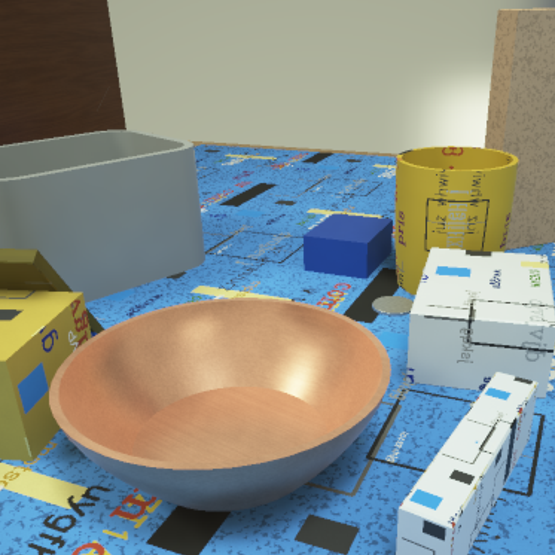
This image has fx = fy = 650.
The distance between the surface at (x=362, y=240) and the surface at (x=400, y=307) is 6.3 cm.
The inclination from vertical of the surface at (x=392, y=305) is 89 degrees.
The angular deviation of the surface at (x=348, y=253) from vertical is 0 degrees.
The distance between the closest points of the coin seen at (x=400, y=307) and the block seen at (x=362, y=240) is 3.4 cm.
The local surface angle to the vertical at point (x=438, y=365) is 0 degrees.
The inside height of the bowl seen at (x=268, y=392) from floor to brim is 3.4 cm.
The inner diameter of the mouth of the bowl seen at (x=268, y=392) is 12.0 cm.
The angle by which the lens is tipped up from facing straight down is 68 degrees.
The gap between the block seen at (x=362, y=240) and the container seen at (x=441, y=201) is 1.6 cm.
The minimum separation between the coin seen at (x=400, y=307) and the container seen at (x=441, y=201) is 1.0 cm.
